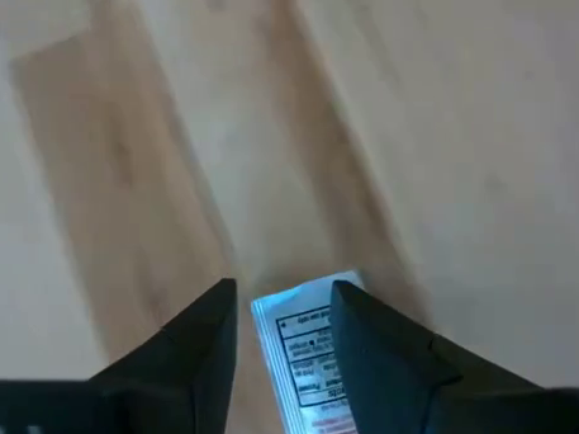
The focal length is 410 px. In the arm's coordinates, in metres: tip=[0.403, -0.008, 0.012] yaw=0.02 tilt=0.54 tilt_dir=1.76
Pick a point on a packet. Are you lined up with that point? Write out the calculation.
Packet: pixel (304, 362)
Spot straight below the gripper: (291, 304)
Gap right in the picture: about 0.004 m
Gap up in the picture: about -0.015 m
Picture right, in the arm's axes = (cos(yaw), sin(yaw)) = (cos(0.02), sin(0.02)) = (1.000, 0.020)
Picture up, in the arm's axes = (-sin(yaw), cos(yaw)) = (-0.020, 1.000)
Move = gap right * picture right + gap up * picture up = 0.004 * (1.000, 0.020) + (-0.015) * (-0.020, 1.000) = (0.004, -0.015) m
Goal = tip + move = (0.403, -0.008) + (0.004, -0.015) = (0.407, -0.023) m
Length of the move = sqrt(0.004^2 + (-0.015)^2) = 0.016 m
Lined up (within 0.02 m)? 0.016 < 0.02, so yes
